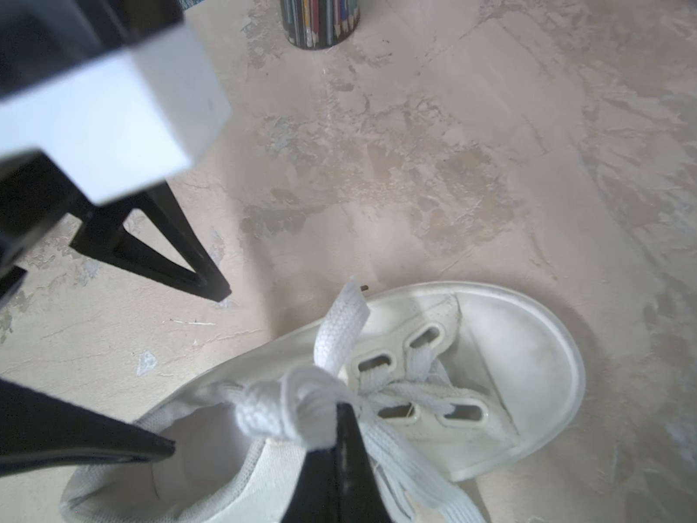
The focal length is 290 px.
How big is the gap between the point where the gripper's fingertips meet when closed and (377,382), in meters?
0.048

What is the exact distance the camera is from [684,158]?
21.8cm

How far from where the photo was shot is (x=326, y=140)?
26.5cm

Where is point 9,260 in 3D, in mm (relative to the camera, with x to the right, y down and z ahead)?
(-103, 0, 84)

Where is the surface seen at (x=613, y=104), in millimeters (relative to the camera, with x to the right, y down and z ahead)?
(207, -116, 239)

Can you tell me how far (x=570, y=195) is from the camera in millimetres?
220

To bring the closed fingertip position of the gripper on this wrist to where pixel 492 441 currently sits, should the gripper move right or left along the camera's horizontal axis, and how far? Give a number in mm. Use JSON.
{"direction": "right", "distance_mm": 71}

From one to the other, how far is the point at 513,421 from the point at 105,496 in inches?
7.12

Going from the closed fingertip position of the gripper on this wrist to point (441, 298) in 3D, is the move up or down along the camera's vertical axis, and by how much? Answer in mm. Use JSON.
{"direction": "up", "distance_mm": 30}

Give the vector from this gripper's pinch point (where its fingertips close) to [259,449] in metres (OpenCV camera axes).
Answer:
(-0.032, 0.024, 0.027)

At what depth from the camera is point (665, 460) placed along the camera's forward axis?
16.7 centimetres

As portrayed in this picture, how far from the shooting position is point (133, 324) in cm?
23.3

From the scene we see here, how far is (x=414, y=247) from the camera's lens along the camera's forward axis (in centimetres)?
22.3

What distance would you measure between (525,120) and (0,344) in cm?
48.1

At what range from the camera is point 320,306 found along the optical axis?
21.8 cm

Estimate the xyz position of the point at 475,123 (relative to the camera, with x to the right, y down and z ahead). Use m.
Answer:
(0.106, -0.108, 0.250)

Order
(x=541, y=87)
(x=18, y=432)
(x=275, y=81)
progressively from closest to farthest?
1. (x=18, y=432)
2. (x=541, y=87)
3. (x=275, y=81)

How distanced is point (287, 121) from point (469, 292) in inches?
8.69

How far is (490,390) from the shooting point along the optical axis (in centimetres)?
14.4

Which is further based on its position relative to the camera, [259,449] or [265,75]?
[265,75]

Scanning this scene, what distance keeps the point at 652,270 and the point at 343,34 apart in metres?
0.317

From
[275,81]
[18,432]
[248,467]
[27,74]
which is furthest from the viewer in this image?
[275,81]

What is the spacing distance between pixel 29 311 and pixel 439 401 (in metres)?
0.347

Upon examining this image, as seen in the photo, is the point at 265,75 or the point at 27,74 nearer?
the point at 27,74

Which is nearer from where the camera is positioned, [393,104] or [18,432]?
[18,432]

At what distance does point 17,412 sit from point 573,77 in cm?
37.2

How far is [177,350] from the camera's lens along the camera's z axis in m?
0.222
